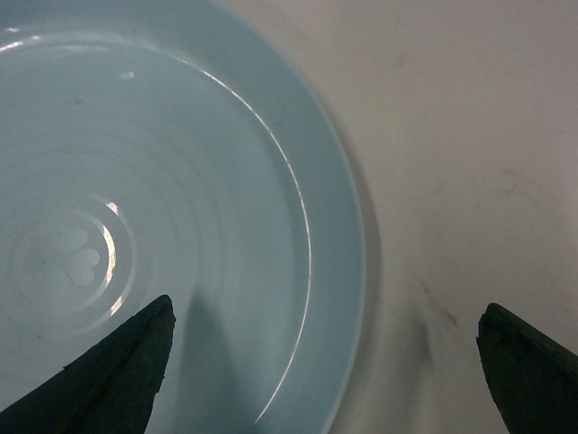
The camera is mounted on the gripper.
i need the depth for the pale glossy dish located at column 157, row 198
Give it in millimeters. -> about 120 millimetres
How far does the spot at pixel column 19, row 60 lie from the point of view of this shot, in millimeters? -> about 128 millimetres
Less than 200 millimetres from the camera: is that where the spot at pixel column 357, row 148 is? -> yes
